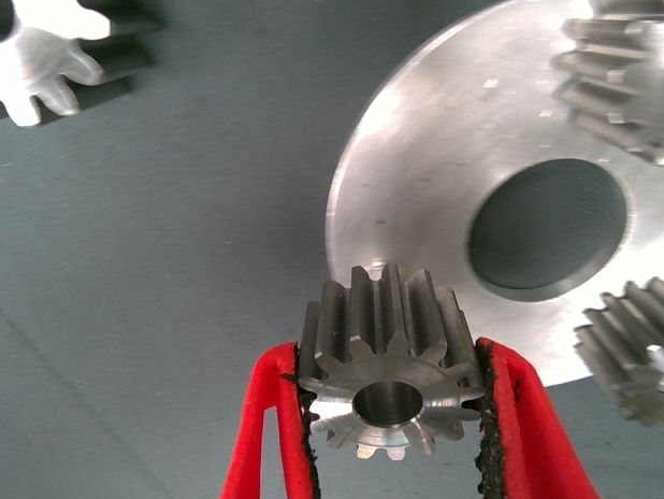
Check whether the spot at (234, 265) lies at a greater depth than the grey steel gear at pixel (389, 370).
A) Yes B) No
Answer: A) Yes
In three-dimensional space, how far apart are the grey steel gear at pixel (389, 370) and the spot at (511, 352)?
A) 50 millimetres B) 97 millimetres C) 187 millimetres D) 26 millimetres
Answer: D) 26 millimetres
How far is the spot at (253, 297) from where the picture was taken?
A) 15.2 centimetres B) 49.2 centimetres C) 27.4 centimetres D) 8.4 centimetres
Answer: A) 15.2 centimetres
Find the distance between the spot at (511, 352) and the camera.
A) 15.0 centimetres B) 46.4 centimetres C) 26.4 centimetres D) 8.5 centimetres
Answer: D) 8.5 centimetres
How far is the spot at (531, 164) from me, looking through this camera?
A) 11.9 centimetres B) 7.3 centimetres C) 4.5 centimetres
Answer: A) 11.9 centimetres
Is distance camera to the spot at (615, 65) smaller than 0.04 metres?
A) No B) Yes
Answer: A) No
